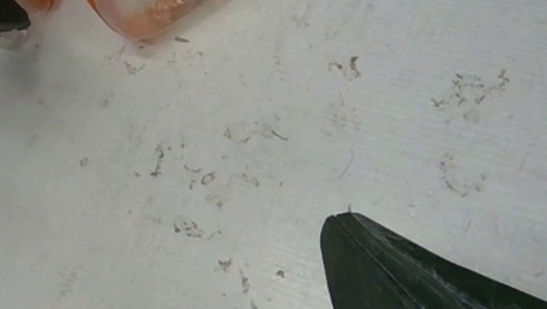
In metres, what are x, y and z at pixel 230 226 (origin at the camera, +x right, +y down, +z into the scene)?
(-0.026, 0.041, 0.357)

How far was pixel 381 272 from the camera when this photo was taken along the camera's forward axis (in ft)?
0.383

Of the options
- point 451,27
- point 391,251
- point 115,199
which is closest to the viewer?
point 391,251

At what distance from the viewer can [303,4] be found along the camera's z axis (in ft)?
1.326

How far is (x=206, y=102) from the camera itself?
399 millimetres

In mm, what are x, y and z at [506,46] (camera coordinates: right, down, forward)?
(119, -57, 347)

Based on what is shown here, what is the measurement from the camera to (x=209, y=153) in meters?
0.382

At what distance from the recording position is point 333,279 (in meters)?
0.148

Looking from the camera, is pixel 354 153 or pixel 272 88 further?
pixel 272 88

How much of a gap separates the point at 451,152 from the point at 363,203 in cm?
5.1

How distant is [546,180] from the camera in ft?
1.027

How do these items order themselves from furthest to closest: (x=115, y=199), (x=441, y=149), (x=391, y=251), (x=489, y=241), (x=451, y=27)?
(x=115, y=199) → (x=451, y=27) → (x=441, y=149) → (x=489, y=241) → (x=391, y=251)

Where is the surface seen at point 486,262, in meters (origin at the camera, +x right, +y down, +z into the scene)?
(0.096, 0.050, 0.306)

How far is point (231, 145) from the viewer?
14.94 inches

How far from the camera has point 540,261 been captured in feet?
0.981

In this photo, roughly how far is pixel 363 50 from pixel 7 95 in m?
0.283

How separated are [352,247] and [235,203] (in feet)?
0.760

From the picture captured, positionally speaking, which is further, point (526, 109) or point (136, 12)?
point (136, 12)

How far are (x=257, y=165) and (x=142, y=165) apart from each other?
0.081 metres

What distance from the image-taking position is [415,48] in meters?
0.364

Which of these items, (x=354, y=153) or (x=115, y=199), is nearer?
(x=354, y=153)

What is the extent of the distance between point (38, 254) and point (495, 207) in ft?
0.906

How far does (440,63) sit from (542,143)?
0.223ft
